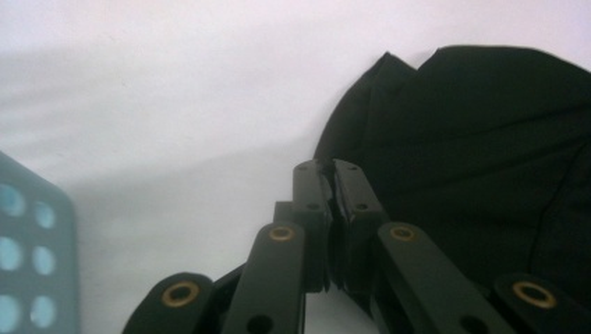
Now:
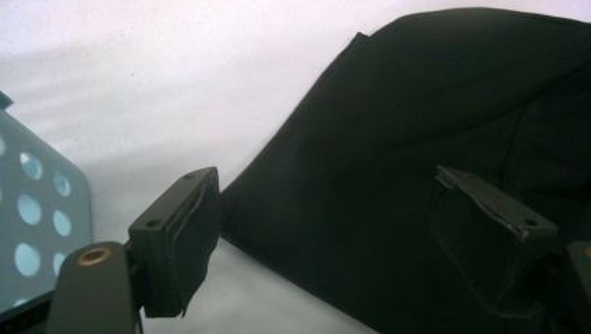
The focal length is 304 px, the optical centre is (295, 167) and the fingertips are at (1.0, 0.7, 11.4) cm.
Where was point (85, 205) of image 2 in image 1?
[69, 233]
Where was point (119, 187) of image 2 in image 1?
[107, 210]
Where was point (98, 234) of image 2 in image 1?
[82, 264]
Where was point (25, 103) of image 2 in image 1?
[3, 112]
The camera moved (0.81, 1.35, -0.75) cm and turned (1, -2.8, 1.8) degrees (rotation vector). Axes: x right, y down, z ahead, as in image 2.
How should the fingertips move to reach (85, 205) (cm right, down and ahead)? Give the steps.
In image 1: (69, 233)
Lens distortion: small
With the camera's turn undone = (69, 233) rotated by (-1, 2.8, -1.8) degrees = (93, 243)
Disparity in y = 243 - 205 = 38 px
Pixels from centre = 243 - 167 = 76 px
Depth = (focal length * move down - pixels from centre * move ahead) / disparity = (304 * 1.35 - 76 * (-0.75)) / 38 = (410.4 - (-57)) / 38 = 467.4 / 38 = 12.3 cm
Right of the camera = (x - centre x) * depth / focal length = (85 - 295) * 12.3 / 304 = -8.5 cm
Down from the camera = (y - centre y) * depth / focal length = (205 - 167) * 12.3 / 304 = 1.5 cm
Offset = (right, down, depth) - fingertips = (-8.5, 1.5, 12.3) - (1.0, 0.7, 11.4) = (-9.5, 0.8, 0.9) cm
Between the fingers? no
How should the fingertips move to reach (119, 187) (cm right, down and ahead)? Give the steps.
In image 1: (107, 210)
Lens distortion: small
With the camera's turn undone = (107, 210) rotated by (-1, 2.8, -1.8) degrees = (128, 220)
Disparity in y = 220 - 187 = 33 px
Pixels from centre = 220 - 167 = 53 px
Depth = (focal length * move down - pixels from centre * move ahead) / disparity = (304 * 1.35 - 53 * (-0.75)) / 33 = (410.4 - (-39.75)) / 33 = 450.15 / 33 = 13.6 cm
Right of the camera = (x - centre x) * depth / focal length = (119 - 295) * 13.6 / 304 = -7.9 cm
Down from the camera = (y - centre y) * depth / focal length = (187 - 167) * 13.6 / 304 = 0.9 cm
Offset = (right, down, depth) - fingertips = (-7.9, 0.9, 13.6) - (1.0, 0.7, 11.4) = (-8.9, 0.2, 2.2) cm
Between the fingers? no
